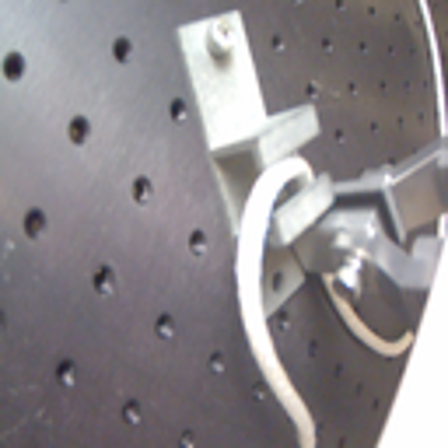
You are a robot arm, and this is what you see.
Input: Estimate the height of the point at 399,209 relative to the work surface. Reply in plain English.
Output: It's 4.6 centimeters up.
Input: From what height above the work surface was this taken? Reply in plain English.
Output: It's 10.5 centimeters up.
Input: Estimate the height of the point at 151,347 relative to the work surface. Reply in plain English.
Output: Its height is 0.0 centimeters.
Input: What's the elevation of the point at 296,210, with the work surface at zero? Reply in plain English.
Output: It's 2.6 centimeters up.
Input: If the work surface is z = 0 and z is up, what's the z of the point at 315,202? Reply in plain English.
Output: Its height is 2.8 centimeters.
